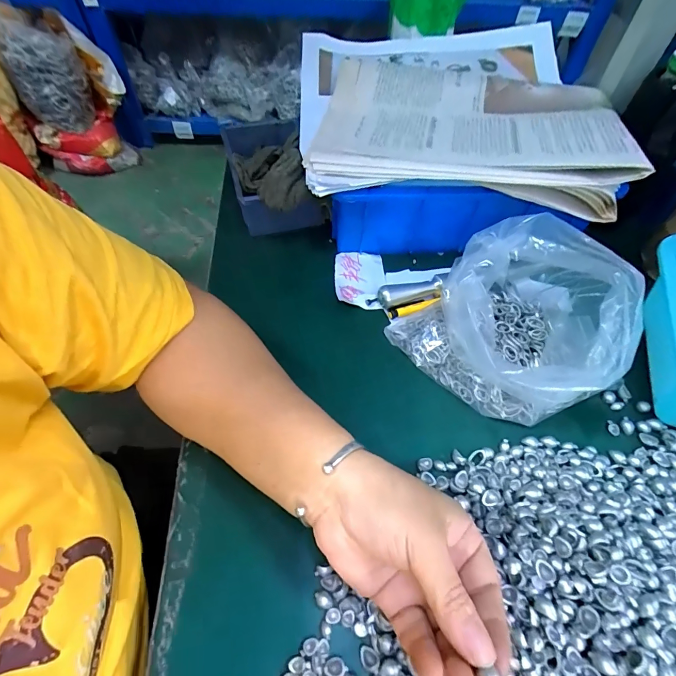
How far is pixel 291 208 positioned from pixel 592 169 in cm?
26.2

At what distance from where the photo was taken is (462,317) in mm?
314

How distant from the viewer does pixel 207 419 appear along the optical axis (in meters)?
0.25

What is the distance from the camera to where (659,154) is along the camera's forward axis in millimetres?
358

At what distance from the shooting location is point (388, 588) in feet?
0.70

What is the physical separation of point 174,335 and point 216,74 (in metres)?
2.62

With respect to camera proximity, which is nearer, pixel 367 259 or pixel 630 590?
pixel 630 590

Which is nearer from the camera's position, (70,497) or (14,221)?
(14,221)

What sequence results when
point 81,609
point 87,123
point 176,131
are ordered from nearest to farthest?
point 81,609 < point 87,123 < point 176,131

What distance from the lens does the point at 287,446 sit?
22.8 cm

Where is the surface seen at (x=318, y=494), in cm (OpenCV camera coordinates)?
(-1.1, 8.9, 21.9)

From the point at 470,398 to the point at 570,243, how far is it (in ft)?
0.48

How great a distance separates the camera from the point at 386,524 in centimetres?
19.4

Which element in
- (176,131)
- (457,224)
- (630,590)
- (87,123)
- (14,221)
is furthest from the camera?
(176,131)

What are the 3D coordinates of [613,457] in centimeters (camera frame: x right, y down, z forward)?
(21.6, 9.4, 30.2)

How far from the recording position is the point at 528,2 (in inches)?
48.86

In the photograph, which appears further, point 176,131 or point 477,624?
point 176,131

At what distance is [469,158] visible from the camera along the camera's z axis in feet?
1.08

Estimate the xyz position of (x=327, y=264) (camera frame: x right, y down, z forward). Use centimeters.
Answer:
(-1.0, -7.6, 39.8)

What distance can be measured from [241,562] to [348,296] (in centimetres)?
23.9

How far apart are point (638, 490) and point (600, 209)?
22.8 centimetres

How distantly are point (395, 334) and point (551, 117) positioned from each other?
25.5 centimetres

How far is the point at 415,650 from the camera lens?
186 millimetres
